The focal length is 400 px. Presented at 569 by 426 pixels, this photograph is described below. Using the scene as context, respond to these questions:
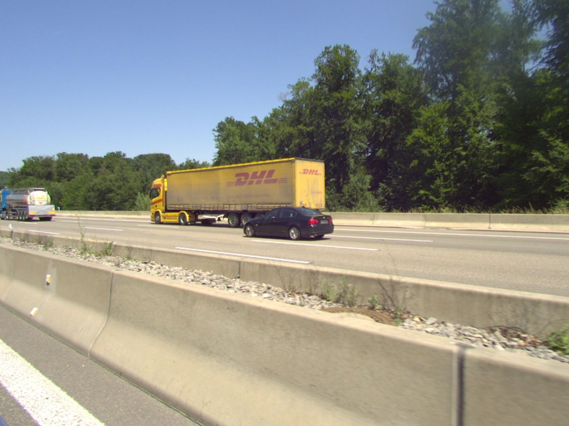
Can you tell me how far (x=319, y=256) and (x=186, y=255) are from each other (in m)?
4.09

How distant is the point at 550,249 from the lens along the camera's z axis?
1257cm

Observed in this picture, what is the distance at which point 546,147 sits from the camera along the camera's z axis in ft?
118

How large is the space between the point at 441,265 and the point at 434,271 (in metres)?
0.88

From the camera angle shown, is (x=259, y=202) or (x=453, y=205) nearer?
(x=259, y=202)

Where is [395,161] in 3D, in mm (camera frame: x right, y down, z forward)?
(17809, -8100, 63898)

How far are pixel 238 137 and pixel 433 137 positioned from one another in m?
39.2

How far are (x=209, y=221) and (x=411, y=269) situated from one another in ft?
68.6

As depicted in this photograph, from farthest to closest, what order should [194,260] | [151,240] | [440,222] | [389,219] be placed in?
[389,219] > [440,222] > [151,240] > [194,260]

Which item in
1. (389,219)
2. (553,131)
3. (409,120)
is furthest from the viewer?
(409,120)

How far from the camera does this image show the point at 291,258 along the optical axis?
11.3 metres

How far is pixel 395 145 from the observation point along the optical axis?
66.4m

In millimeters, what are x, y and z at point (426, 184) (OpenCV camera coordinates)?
(17987, -3518, 50583)

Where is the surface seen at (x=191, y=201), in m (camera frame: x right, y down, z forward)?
(-6.66, -0.81, 29.08)

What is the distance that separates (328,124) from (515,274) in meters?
51.9

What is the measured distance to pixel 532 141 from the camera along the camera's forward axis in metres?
39.0

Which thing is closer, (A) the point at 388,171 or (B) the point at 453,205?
(B) the point at 453,205

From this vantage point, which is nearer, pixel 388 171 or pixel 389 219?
pixel 389 219

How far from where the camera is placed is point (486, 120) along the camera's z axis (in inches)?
1958

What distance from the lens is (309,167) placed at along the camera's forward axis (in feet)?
70.1

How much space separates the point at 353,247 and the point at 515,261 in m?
5.35

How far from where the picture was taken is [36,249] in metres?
8.70

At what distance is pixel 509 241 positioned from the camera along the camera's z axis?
15.2 meters
